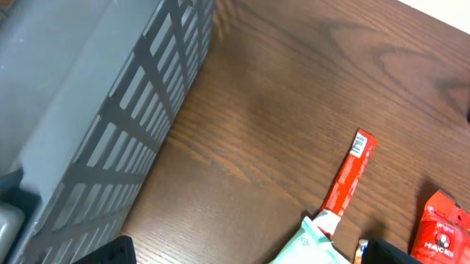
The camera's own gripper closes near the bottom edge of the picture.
<question>From the tips of the fingers, how far forward along the approach axis is the red pouch at [454, 238] (centimeters)?</question>
<answer>18.7</answer>
<question>Does reaching the red pouch at [454, 238] mean moving the hand left or right?</question>
<answer>right</answer>
